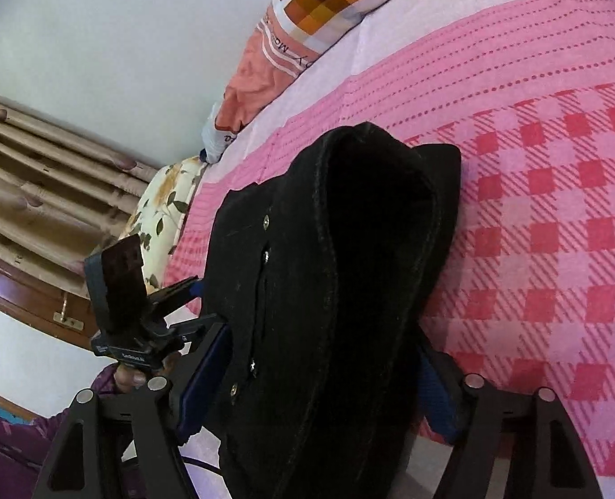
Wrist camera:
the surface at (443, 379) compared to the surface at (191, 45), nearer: The surface at (443, 379).
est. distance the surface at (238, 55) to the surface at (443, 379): 0.755 m.
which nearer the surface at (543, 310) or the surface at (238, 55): The surface at (543, 310).
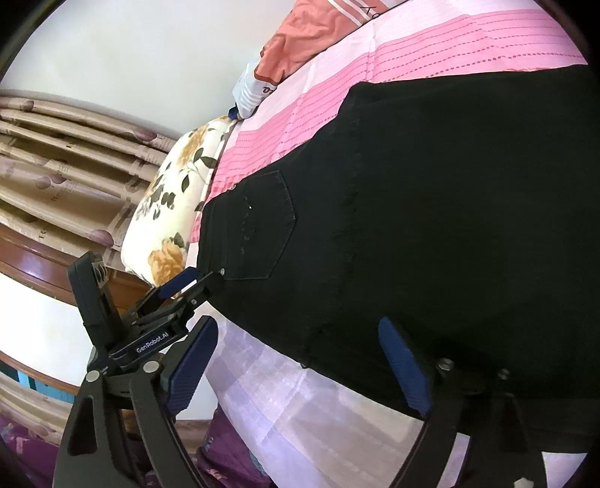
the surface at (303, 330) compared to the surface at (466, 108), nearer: The surface at (466, 108).
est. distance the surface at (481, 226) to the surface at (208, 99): 0.959 m.
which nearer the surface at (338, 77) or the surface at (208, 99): The surface at (338, 77).
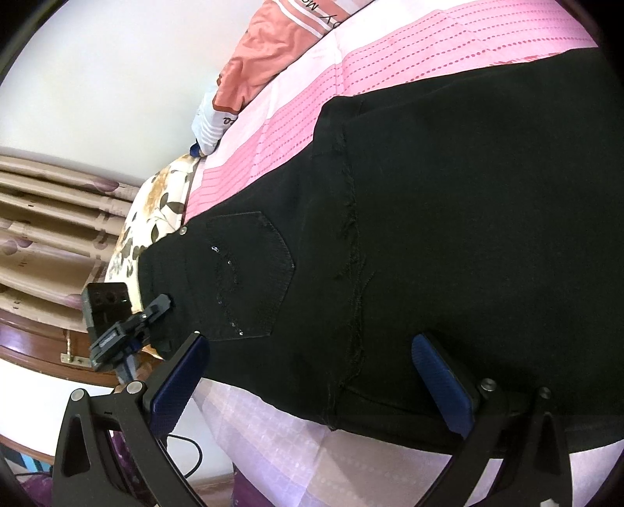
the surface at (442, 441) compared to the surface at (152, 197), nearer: The surface at (442, 441).
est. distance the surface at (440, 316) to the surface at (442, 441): 0.062 m.
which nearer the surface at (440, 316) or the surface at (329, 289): The surface at (440, 316).
